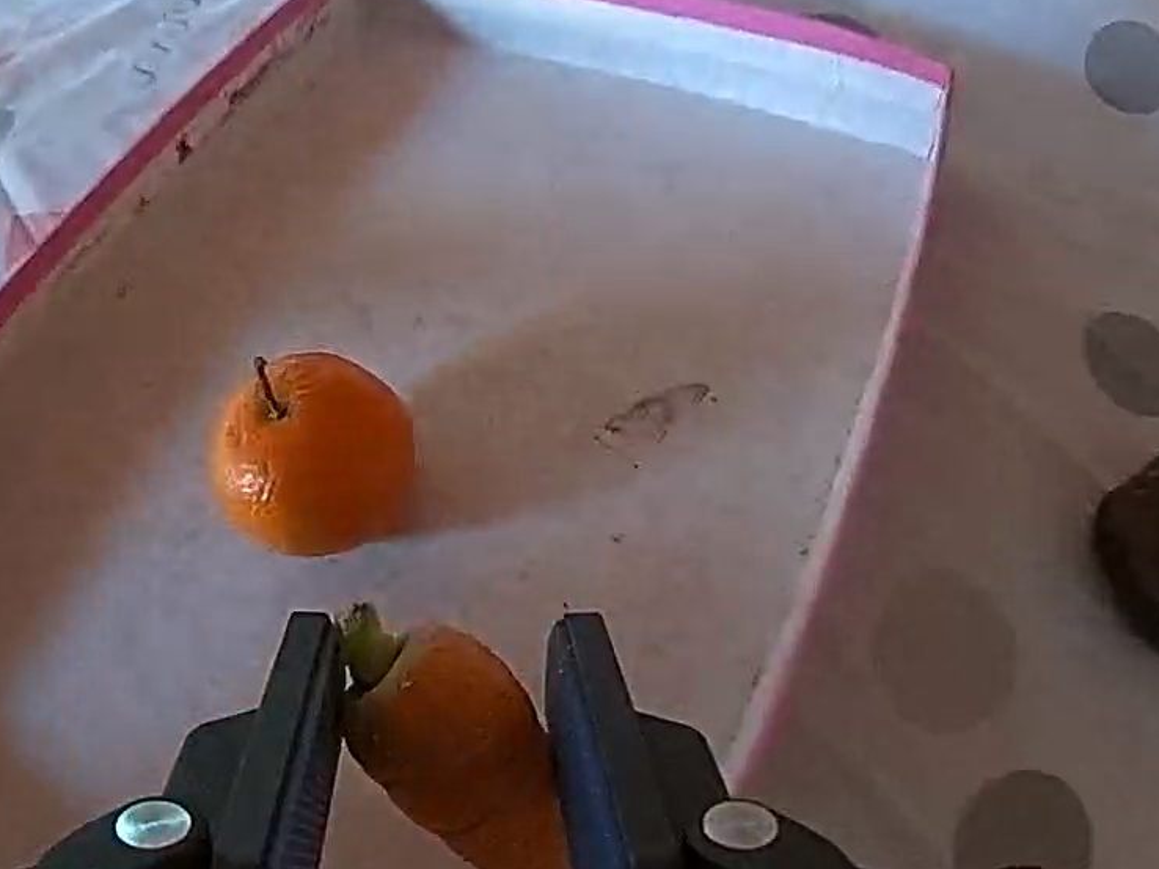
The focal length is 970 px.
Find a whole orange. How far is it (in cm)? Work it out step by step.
Pixel: (316, 451)
Edges: (210, 466), (414, 442)
Apparent size = sqrt((414 - 210)^2 + (466 - 442)^2) = 205 px
True size ≈ 3.8 cm
Depth = focal length * true size / apparent size = 970 * 3.8 / 205 = 18.0 cm
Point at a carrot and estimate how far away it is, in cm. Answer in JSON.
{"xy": [465, 766], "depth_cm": 10.6}
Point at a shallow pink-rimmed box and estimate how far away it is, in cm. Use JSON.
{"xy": [619, 7], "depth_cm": 25.3}
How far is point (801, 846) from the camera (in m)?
0.07
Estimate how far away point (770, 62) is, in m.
0.24
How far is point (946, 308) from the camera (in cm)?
20.5
